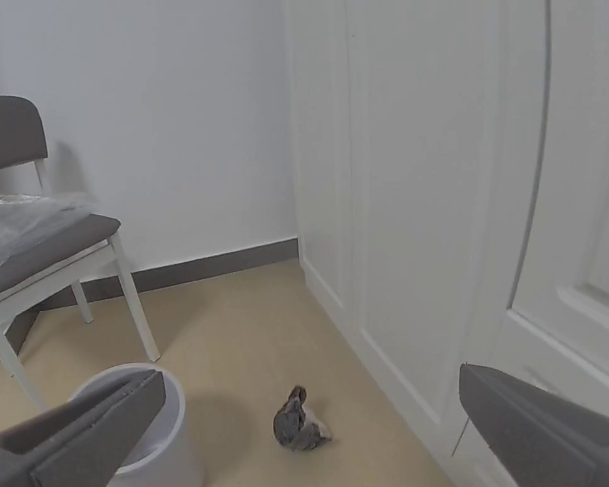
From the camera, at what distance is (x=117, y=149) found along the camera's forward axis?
0.979 meters

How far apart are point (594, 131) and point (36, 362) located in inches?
53.81

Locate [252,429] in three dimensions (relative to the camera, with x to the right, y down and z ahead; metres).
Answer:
(-0.120, 0.432, 0.699)

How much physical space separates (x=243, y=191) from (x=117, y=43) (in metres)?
0.683

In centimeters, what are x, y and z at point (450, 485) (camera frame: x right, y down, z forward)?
(28.8, 49.0, 53.5)

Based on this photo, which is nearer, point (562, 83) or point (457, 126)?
point (562, 83)

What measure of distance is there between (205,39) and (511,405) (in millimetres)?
1187

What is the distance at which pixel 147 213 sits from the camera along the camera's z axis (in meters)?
1.104

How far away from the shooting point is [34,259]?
53.6 cm

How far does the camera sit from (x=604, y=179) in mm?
209

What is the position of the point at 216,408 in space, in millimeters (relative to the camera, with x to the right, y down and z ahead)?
(-215, 411, 750)

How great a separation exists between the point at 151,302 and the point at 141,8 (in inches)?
40.57

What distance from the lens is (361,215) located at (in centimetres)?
65.6

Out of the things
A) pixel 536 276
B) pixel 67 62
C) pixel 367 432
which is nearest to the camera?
pixel 536 276

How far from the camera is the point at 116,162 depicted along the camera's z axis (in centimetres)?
99.5

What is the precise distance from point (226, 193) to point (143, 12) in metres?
0.700

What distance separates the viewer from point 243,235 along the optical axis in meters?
1.276

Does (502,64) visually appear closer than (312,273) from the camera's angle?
Yes

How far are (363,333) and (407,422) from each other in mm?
231

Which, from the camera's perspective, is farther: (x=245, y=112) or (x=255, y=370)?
(x=245, y=112)

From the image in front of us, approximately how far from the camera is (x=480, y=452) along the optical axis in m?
0.428

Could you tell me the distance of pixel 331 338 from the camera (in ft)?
3.162

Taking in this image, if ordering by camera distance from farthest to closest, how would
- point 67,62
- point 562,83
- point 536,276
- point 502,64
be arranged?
point 67,62 > point 536,276 > point 502,64 > point 562,83
